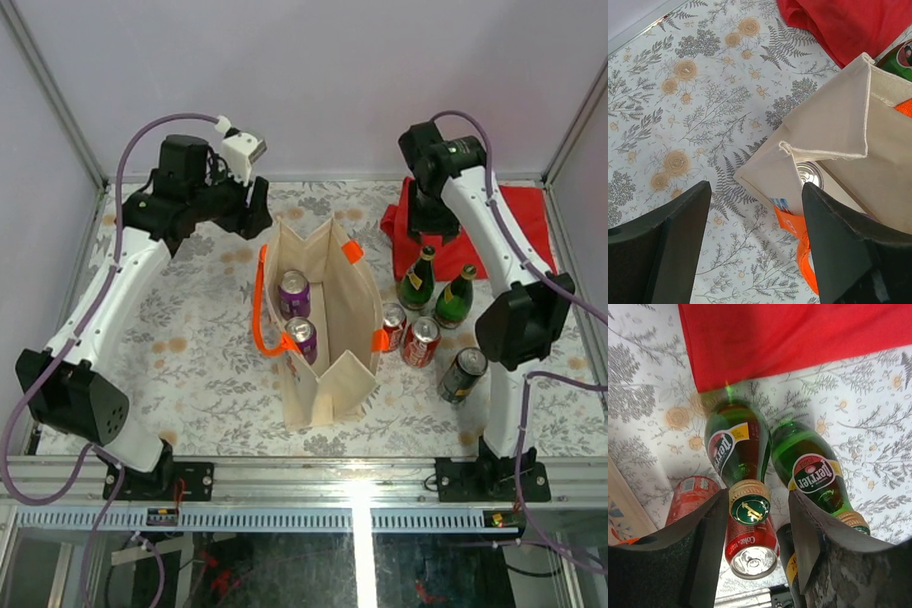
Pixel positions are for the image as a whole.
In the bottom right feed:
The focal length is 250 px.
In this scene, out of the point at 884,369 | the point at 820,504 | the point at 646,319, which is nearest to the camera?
the point at 820,504

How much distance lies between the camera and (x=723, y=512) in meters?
0.127

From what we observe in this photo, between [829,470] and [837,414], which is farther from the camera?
[837,414]

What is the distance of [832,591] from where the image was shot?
6.3cm

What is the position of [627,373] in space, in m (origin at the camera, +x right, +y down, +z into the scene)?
(-0.150, -0.094, 0.279)

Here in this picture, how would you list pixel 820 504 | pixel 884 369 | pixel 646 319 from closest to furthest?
pixel 820 504 < pixel 646 319 < pixel 884 369

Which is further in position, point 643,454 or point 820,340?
point 643,454

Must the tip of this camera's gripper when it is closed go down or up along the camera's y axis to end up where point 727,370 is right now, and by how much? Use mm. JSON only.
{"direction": "up", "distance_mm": 117}

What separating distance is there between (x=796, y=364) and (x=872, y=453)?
18.5cm

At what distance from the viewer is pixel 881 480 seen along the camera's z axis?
15.84 inches

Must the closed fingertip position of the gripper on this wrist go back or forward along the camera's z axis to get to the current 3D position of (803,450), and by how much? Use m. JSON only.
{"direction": "forward", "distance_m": 0.105}

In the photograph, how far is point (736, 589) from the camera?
0.465 meters

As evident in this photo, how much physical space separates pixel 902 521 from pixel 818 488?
331 mm

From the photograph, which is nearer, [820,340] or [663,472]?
[820,340]

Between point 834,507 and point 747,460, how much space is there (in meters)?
0.080

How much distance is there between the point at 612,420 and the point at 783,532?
0.286 m

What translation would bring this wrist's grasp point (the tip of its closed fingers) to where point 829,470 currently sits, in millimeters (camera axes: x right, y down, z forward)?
(65, -7, 79)

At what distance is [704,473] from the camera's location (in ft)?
1.142

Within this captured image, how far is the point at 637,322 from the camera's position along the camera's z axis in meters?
0.260

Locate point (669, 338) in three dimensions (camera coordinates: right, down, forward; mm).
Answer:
(-99, -129, 270)

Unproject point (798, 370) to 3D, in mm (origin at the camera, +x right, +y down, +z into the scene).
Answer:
(46, -103, 299)

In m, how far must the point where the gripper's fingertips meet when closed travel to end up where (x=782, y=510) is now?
0.262

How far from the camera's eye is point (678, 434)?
31.9 centimetres

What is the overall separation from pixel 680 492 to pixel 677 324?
0.636 feet

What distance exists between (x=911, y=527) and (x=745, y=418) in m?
0.419

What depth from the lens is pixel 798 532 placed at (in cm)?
10.6

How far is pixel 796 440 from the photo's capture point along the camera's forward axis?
27.2 centimetres
